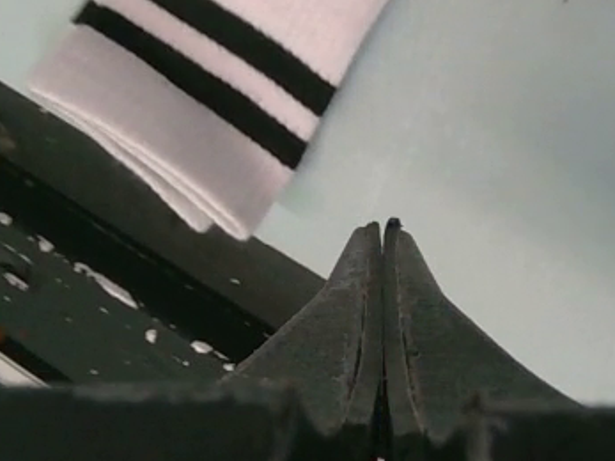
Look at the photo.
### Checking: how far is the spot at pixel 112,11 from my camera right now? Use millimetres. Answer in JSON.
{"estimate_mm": 223}

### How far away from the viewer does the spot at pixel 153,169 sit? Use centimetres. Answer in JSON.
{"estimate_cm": 21.6}

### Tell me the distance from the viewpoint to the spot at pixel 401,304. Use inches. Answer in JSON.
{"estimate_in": 4.1}

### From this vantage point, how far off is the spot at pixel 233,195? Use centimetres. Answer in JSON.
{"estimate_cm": 20.9}

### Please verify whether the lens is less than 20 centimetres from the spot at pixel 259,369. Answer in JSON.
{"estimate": true}

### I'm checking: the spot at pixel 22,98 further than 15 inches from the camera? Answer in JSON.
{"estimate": false}

